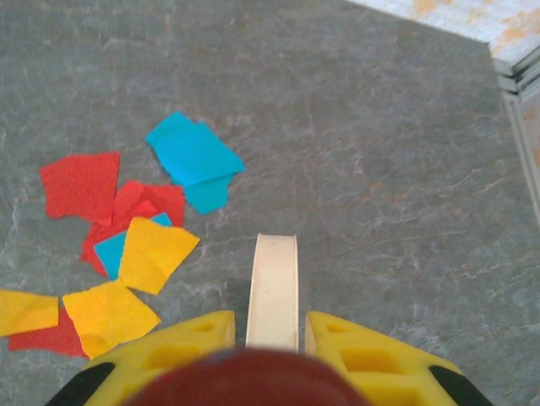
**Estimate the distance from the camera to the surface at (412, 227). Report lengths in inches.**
Approximately 12.8in

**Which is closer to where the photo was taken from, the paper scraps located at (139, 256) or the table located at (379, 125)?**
The paper scraps

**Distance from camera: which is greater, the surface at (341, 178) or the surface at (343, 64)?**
The surface at (343, 64)

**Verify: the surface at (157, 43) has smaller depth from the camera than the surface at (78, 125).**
No

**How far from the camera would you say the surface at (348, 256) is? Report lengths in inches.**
Approximately 11.7in

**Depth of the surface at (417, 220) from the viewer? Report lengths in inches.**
Approximately 13.0in

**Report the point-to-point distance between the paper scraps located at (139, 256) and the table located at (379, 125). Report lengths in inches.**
Approximately 10.7in

